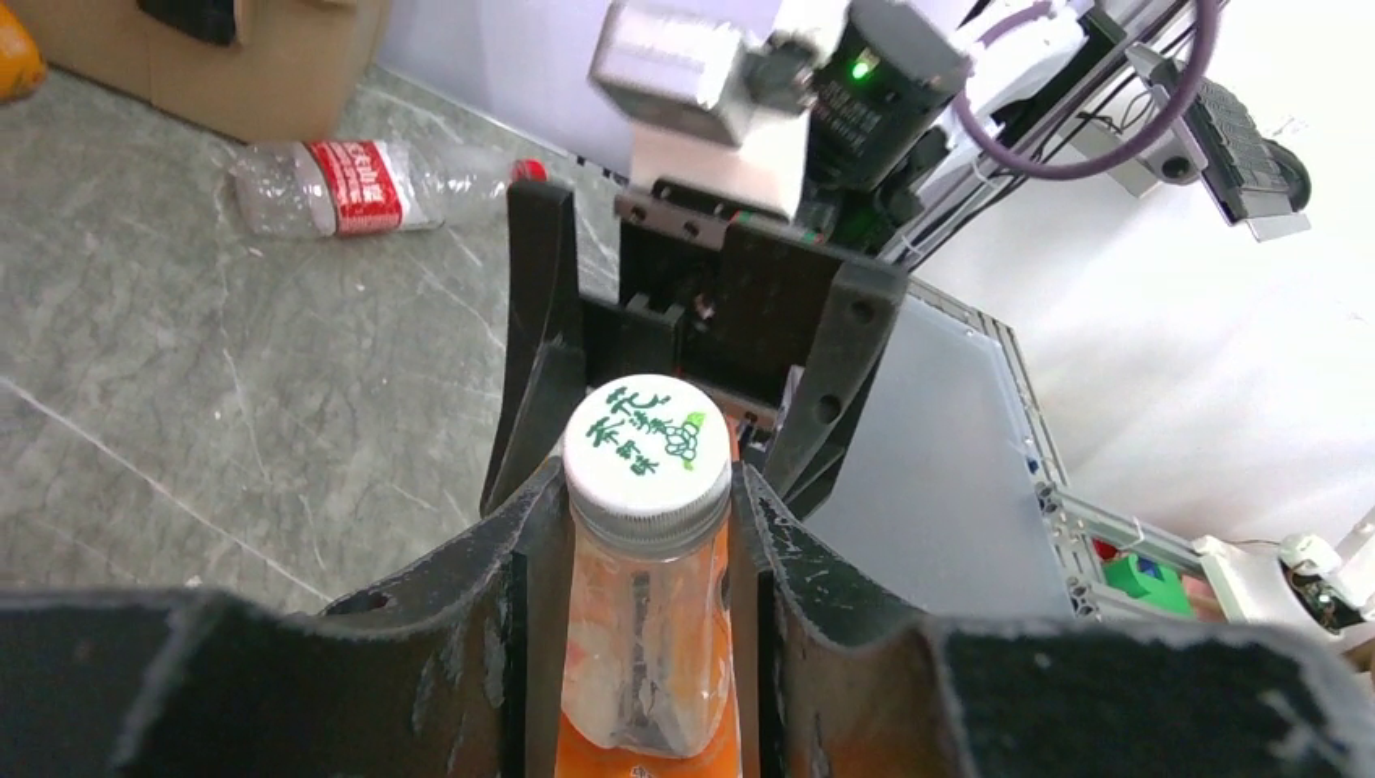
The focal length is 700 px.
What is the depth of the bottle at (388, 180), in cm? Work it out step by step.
Physical size ~ 6.5 cm
Endpoints: (387, 141), (390, 230)
Size in pixels = sqrt((390 - 387)**2 + (230 - 141)**2) = 89 px
Depth = focal length * physical size / size in pixels = 700 * 6.5 / 89 = 51.1 cm
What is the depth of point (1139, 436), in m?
1.55
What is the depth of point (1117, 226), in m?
1.05
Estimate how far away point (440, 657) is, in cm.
6.0
